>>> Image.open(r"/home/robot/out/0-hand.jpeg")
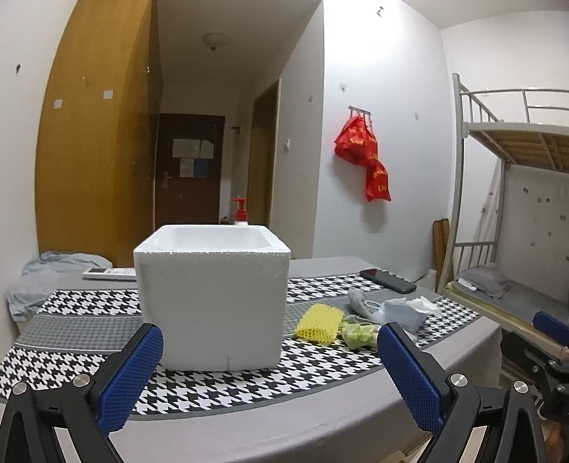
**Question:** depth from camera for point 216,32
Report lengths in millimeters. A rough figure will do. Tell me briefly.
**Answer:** The camera is separated from point 216,32 by 2018 millimeters.

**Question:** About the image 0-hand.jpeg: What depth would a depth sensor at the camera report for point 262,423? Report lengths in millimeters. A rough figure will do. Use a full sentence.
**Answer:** From where the picture was taken, point 262,423 is about 216 millimeters away.

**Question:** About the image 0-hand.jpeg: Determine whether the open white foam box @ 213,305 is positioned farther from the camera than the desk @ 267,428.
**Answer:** yes

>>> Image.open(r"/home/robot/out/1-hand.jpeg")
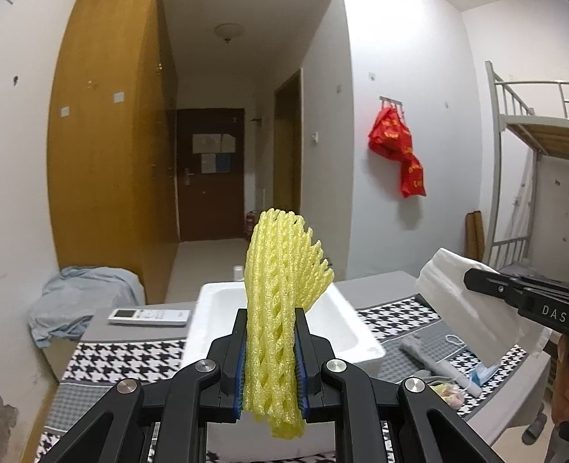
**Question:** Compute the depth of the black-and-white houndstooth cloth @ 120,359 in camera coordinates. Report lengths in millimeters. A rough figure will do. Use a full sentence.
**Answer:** Seen from the camera, the black-and-white houndstooth cloth @ 120,359 lies at a depth of 355 millimeters.

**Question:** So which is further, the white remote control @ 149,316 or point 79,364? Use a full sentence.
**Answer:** Measured from the camera, the farther of the white remote control @ 149,316 and point 79,364 is the white remote control @ 149,316.

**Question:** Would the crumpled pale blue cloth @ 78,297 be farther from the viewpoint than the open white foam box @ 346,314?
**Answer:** yes

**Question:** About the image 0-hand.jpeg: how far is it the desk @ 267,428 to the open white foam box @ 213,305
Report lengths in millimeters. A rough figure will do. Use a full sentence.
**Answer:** From the desk @ 267,428 to the open white foam box @ 213,305 it is 150 millimeters.

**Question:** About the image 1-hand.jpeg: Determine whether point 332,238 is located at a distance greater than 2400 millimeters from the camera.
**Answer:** no

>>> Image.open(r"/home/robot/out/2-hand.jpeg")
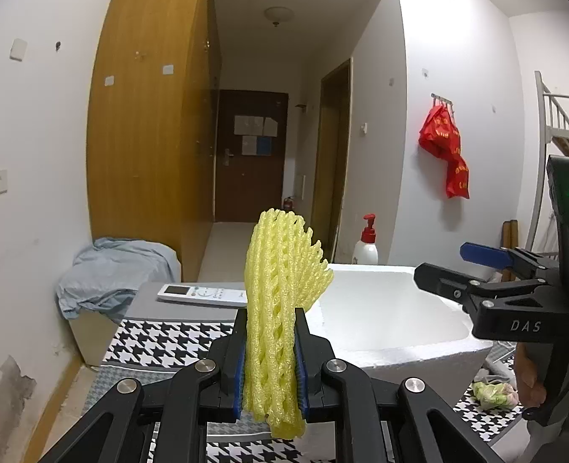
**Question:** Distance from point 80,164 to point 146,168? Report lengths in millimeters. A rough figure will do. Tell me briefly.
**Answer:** The 3D distance between point 146,168 and point 80,164 comes to 416 millimeters.

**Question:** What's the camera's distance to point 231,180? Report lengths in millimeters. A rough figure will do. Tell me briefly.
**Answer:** The distance from the camera to point 231,180 is 3820 millimeters.

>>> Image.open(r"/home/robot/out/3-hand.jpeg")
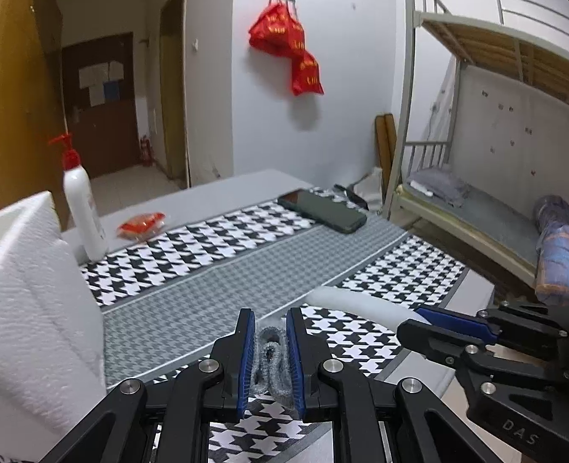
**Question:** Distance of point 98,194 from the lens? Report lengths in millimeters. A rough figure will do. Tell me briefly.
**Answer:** The depth of point 98,194 is 2426 millimeters.

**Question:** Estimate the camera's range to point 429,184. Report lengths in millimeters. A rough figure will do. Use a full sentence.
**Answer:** From the viewpoint of this photo, point 429,184 is 1374 millimeters away.

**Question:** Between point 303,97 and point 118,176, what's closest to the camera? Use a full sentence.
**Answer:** For point 303,97 versus point 118,176, closer to the camera is point 303,97.

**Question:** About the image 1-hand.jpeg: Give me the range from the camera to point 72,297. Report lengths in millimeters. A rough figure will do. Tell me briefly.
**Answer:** Measured from the camera, point 72,297 is 934 millimeters away.

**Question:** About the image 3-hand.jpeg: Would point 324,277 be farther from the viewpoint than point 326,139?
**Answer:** no

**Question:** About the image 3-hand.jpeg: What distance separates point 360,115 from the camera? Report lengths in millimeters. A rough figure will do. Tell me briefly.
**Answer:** The camera sees point 360,115 at a depth of 1896 millimeters.

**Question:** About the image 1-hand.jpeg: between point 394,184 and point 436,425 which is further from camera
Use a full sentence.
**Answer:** When point 394,184 and point 436,425 are compared by camera distance, the farther is point 394,184.

